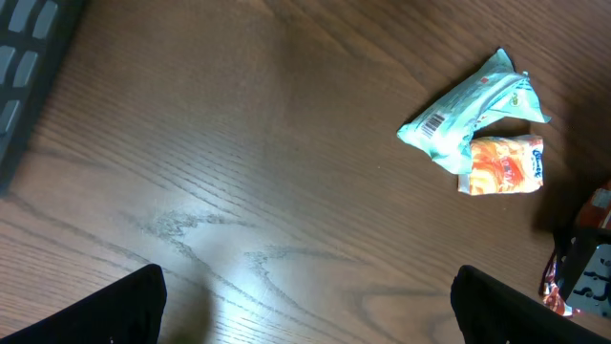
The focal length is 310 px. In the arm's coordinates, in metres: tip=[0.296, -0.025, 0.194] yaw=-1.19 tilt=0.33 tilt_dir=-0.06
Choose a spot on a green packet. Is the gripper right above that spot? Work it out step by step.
Green packet: at (495, 96)
Where the gripper would land: (275, 175)
Error right in the picture ≈ 0.183 m
Error up in the picture ≈ 0.074 m
Picture right, in the arm's axes = (cos(yaw), sin(yaw)) = (cos(-1.19), sin(-1.19)) = (0.372, -0.928)
Picture up, in the arm's axes = (-sin(yaw), cos(yaw)) = (0.928, 0.372)
Move = error right * picture right + error up * picture up = 0.183 * (0.372, -0.928) + 0.074 * (0.928, 0.372) = (0.137, -0.142) m
New position = tip + move = (0.296, -0.025) + (0.137, -0.142) = (0.433, -0.167) m
Distance to move = sqrt(0.137^2 + (-0.142)^2) = 0.197 m
Lined up (within 0.02 m)? 0.197 >= 0.02, so no
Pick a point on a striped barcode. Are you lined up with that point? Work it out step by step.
Striped barcode: at (435, 119)
Where the gripper would land: (275, 175)
Error right in the picture ≈ 0.142 m
Error up in the picture ≈ 0.054 m
Picture right, in the arm's axes = (cos(yaw), sin(yaw)) = (cos(-1.19), sin(-1.19)) = (0.372, -0.928)
Picture up, in the arm's axes = (-sin(yaw), cos(yaw)) = (0.928, 0.372)
Move = error right * picture right + error up * picture up = 0.142 * (0.372, -0.928) + 0.054 * (0.928, 0.372) = (0.103, -0.112) m
New position = tip + move = (0.296, -0.025) + (0.103, -0.112) = (0.399, -0.137) m
Distance to move = sqrt(0.103^2 + (-0.112)^2) = 0.152 m
Lined up (within 0.02 m)? 0.152 >= 0.02, so no
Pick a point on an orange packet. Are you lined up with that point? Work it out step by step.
Orange packet: at (508, 161)
Where the gripper would land: (275, 175)
Error right in the picture ≈ 0.217 m
Error up in the picture ≈ 0.017 m
Picture right, in the arm's axes = (cos(yaw), sin(yaw)) = (cos(-1.19), sin(-1.19)) = (0.372, -0.928)
Picture up, in the arm's axes = (-sin(yaw), cos(yaw)) = (0.928, 0.372)
Move = error right * picture right + error up * picture up = 0.217 * (0.372, -0.928) + 0.017 * (0.928, 0.372) = (0.097, -0.195) m
New position = tip + move = (0.296, -0.025) + (0.097, -0.195) = (0.393, -0.220) m
Distance to move = sqrt(0.097^2 + (-0.195)^2) = 0.218 m
Lined up (within 0.02 m)? 0.218 >= 0.02, so no
